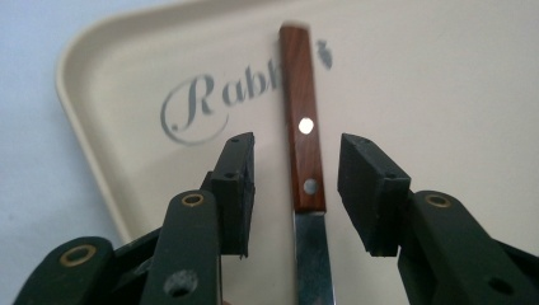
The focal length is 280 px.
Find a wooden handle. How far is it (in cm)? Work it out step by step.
Pixel: (298, 79)
Endpoints: (286, 120), (316, 117)
Apparent size = sqrt((316 - 286)^2 + (120 - 117)^2) = 30 px
Physical size ≈ 1.5 cm
Depth = focal length * physical size / apparent size = 280 * 1.5 / 30 = 14.0 cm
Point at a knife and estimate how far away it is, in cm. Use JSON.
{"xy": [313, 270], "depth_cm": 11.0}
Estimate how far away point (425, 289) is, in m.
0.063
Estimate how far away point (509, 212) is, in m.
0.145
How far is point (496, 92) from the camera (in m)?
0.179
